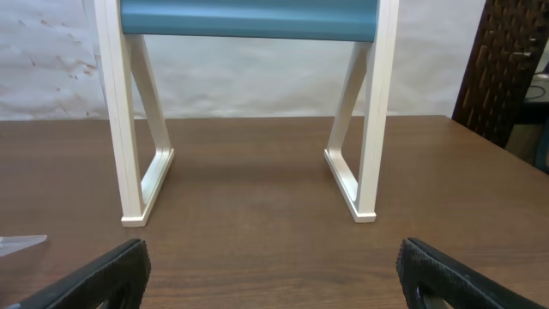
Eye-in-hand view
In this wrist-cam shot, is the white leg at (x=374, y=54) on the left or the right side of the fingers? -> Right.
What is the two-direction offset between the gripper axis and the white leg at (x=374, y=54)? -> 0.105 m to the right, 0.027 m up.
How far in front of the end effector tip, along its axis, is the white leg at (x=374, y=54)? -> 0.249 m.
